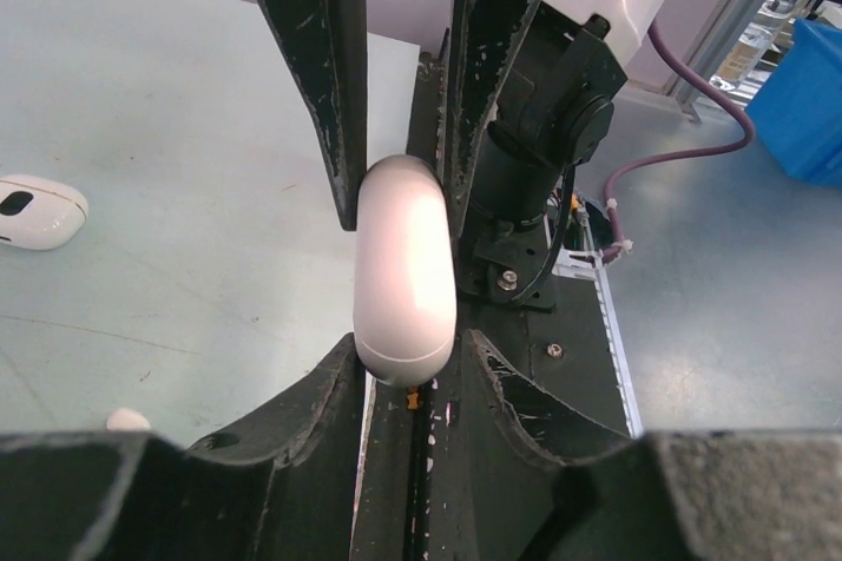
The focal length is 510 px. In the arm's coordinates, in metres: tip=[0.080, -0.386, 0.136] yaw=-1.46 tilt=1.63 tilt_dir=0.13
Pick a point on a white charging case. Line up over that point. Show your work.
White charging case: at (27, 210)
Going straight down, the gripper lands at: (358, 494)
Error right in the picture ≈ -0.198 m
Error up in the picture ≈ 0.127 m
Picture right, in the arm's axes = (cos(yaw), sin(yaw)) = (cos(-1.46), sin(-1.46)) = (0.111, -0.994)
Picture up, in the arm's axes = (-sin(yaw), cos(yaw)) = (0.994, 0.111)
Move = error right × picture right + error up × picture up = -0.198 × (0.111, -0.994) + 0.127 × (0.994, 0.111) = (0.104, 0.211) m
New position = tip + move = (0.080, -0.386) + (0.104, 0.211) = (0.184, -0.175) m
Length of the move = √(0.104² + 0.211²) = 0.235 m
Already lined up (within 0.02 m)? 0.235 ≥ 0.02, so no
